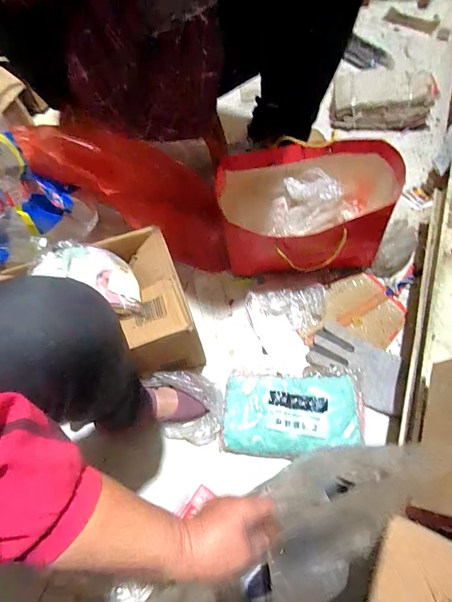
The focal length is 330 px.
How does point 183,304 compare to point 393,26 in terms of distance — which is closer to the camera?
point 183,304

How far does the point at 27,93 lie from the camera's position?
81.3 cm

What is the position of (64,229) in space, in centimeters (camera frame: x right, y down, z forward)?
(-34.0, -15.1, 69.6)

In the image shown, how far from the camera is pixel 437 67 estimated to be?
1.08 metres

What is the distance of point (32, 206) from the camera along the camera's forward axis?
1.938 ft

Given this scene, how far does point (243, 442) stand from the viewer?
59.6 cm

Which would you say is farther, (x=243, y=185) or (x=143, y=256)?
(x=243, y=185)

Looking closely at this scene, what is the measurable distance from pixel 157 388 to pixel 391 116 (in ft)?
2.92

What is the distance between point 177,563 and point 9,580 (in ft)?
1.40

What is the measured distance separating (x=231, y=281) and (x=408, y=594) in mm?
569

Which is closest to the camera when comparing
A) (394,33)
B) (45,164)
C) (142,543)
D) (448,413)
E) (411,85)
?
(142,543)

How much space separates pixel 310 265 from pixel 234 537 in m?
0.48

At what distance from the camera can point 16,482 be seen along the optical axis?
0.713 feet

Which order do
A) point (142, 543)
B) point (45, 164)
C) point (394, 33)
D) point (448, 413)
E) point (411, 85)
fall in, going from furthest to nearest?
point (394, 33), point (411, 85), point (45, 164), point (448, 413), point (142, 543)

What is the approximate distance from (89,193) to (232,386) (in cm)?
50.2

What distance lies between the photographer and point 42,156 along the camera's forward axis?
1.995 feet

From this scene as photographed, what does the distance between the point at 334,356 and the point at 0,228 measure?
2.162 ft

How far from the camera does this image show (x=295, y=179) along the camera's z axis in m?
0.70

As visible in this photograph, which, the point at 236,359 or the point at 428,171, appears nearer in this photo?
the point at 236,359

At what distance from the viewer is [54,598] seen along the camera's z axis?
20.07 inches

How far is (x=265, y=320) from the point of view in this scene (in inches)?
28.33

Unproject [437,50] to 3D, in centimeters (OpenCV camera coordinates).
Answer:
(68.4, -80.9, 106.5)

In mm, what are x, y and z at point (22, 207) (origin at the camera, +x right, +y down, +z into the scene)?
(-359, -165, 582)
